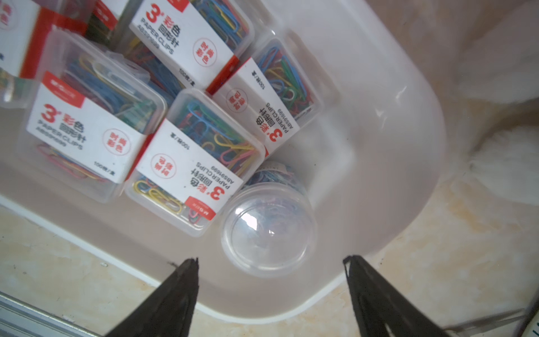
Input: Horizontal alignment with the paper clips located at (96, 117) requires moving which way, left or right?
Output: Left.
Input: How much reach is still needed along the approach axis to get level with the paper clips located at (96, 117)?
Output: About 0.030 meters.
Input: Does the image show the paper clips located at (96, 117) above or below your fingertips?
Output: Above.
